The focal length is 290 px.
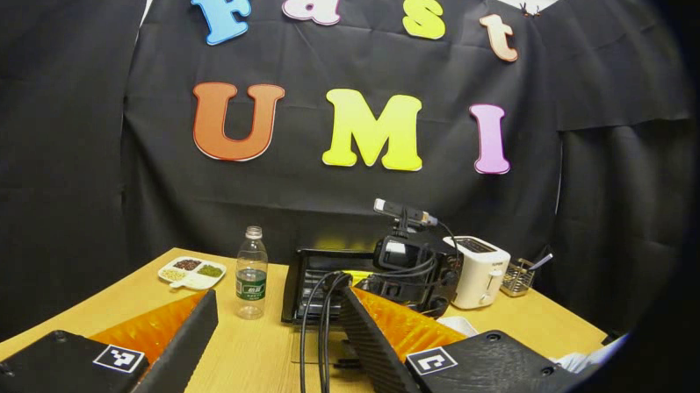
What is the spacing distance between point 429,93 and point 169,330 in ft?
3.343

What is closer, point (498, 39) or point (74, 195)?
point (74, 195)

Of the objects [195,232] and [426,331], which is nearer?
[426,331]

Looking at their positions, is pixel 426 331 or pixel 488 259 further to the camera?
pixel 488 259

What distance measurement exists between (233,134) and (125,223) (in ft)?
1.674

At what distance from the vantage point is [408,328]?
4.20 inches

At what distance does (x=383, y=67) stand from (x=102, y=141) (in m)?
0.972

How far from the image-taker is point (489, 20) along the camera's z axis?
886mm

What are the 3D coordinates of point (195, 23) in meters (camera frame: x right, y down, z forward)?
(-0.509, -0.700, 0.697)

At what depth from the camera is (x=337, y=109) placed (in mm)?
856

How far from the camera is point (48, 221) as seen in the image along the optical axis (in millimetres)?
414

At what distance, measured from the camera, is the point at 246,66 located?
77.9 cm

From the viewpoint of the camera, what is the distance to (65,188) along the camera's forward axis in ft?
1.532

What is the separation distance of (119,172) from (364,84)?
2.886ft

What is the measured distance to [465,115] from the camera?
0.921 m

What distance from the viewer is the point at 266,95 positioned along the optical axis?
2.621 ft

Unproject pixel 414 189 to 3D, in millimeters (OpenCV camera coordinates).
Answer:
(218, -22, 920)

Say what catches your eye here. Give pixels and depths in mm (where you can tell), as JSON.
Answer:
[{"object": "black electric oven", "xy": [306, 286]}, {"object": "white toaster", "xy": [479, 272], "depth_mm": 544}, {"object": "small utensil rack", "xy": [516, 277]}, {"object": "water bottle", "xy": [251, 275]}]
